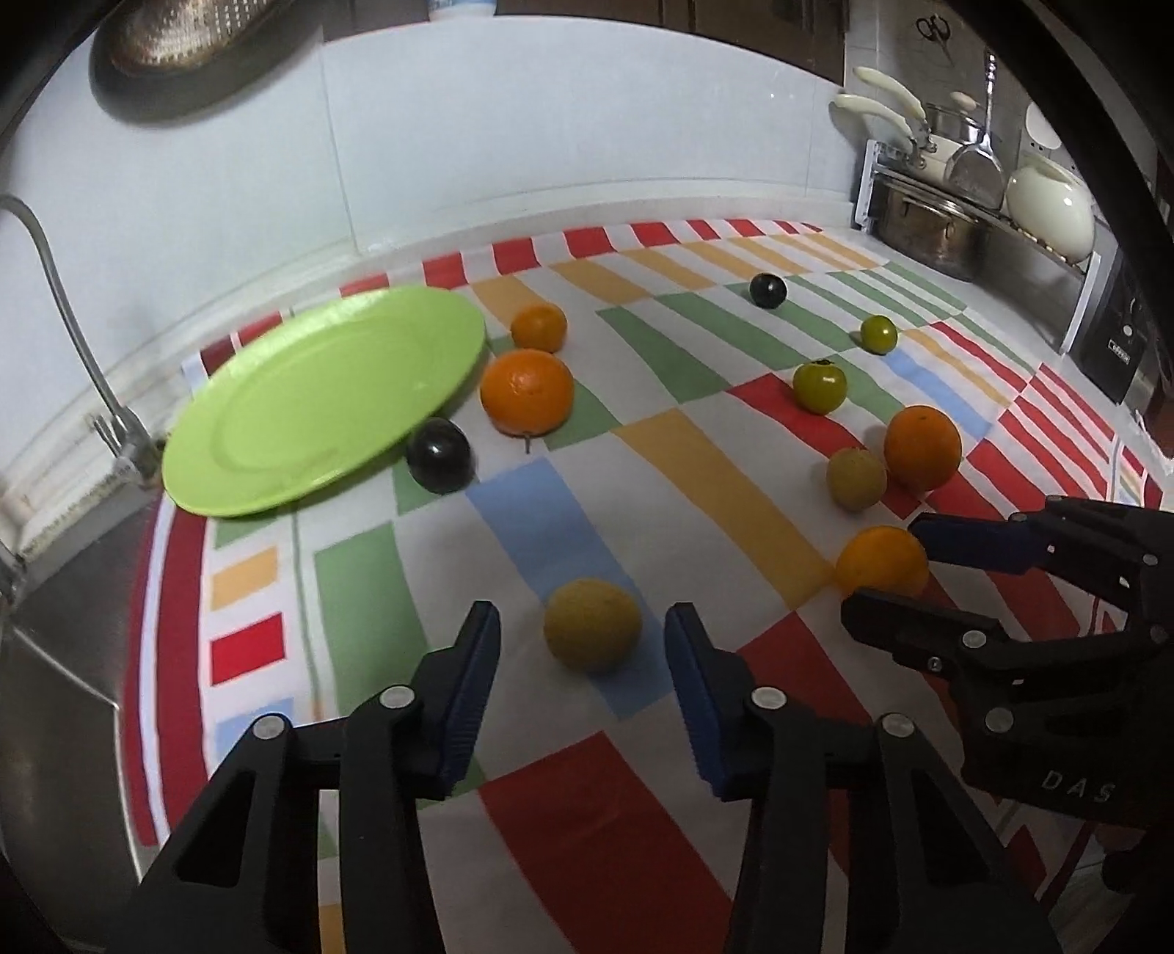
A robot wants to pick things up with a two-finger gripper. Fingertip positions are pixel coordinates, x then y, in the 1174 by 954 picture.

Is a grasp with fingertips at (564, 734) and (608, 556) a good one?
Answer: Yes

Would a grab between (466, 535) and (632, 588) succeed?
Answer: No

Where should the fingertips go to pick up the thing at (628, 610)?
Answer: [[512, 639], [677, 634]]

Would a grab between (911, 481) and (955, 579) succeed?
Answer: No

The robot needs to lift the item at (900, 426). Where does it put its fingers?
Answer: [[864, 429], [963, 501]]

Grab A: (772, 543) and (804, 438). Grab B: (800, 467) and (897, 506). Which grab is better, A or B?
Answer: B

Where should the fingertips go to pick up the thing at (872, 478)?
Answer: [[779, 463], [914, 525]]

